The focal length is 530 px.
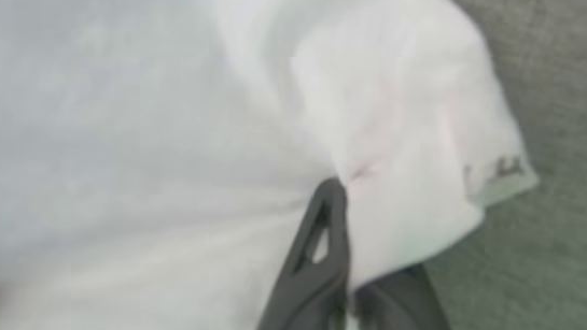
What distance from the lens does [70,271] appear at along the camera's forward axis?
123 millimetres

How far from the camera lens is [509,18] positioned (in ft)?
0.279

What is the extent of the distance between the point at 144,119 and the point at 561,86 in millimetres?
80

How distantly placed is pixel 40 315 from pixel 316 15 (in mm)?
91

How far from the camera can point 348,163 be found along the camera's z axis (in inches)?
3.71

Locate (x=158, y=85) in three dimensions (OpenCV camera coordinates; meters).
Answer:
(-0.027, -0.016, 0.110)

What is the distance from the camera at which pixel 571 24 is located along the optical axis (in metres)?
0.082

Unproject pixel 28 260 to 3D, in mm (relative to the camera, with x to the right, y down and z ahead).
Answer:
(-60, 22, 125)

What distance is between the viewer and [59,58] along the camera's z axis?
0.116m

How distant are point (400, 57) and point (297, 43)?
0.065ft

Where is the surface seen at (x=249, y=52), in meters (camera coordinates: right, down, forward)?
(-0.008, -0.022, 0.101)

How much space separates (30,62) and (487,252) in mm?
101

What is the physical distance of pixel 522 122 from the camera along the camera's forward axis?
3.33 inches

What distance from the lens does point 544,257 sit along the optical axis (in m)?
0.085

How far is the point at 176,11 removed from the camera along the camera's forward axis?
0.357 ft

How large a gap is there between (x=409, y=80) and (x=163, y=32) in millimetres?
52

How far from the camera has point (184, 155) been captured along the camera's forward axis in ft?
0.356

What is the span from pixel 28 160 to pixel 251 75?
53mm
